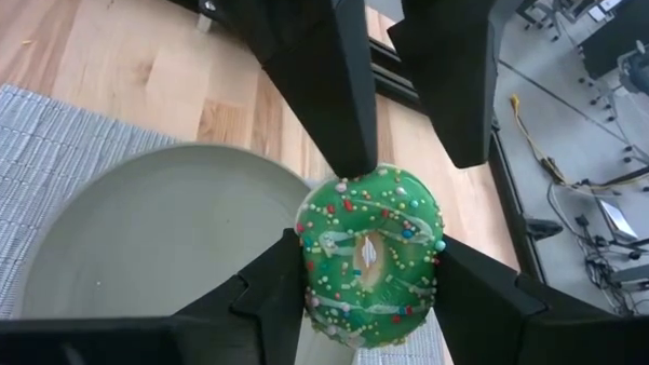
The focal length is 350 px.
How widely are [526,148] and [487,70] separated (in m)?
3.175

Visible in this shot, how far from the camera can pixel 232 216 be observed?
9.99 inches

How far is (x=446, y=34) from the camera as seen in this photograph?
0.136 m

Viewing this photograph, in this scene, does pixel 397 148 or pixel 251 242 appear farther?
pixel 397 148

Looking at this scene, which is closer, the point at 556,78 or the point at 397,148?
the point at 397,148

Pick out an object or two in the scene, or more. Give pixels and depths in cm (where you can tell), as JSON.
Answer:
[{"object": "empty grey round plate", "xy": [136, 245], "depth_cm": 21.4}, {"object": "small green-iced ring donut", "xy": [369, 260]}]

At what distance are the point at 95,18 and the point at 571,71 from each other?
5412 mm

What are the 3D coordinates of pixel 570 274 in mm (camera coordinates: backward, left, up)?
(-2334, -1680, -631)

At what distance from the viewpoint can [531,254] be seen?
16.94 inches

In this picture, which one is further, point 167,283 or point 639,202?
point 639,202

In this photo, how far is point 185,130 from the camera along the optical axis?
0.892ft

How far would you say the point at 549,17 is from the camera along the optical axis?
4470 millimetres

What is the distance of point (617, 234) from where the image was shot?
2.695m

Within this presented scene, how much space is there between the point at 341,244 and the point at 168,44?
0.928 ft

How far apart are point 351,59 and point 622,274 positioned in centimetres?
336.2

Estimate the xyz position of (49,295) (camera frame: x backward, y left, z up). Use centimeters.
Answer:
(-17.5, 13.7, -5.6)

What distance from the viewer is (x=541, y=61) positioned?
12.997ft

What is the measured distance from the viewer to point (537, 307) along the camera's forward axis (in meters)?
0.060
